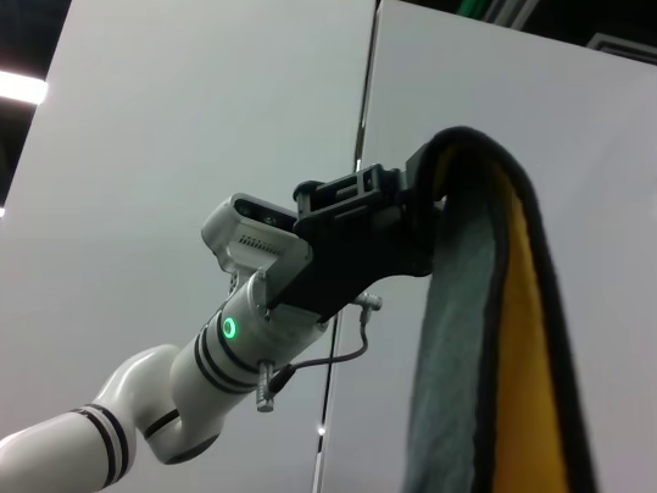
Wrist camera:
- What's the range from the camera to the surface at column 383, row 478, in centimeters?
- Roughly 73.5 cm from the viewpoint.
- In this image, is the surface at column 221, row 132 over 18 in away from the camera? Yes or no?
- Yes
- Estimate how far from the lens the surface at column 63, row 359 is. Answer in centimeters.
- Depth: 74.7 cm.
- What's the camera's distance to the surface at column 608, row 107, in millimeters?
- Roughly 941 mm from the viewpoint.
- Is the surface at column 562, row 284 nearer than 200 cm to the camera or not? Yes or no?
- Yes
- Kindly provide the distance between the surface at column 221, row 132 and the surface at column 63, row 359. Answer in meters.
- About 0.306 m.
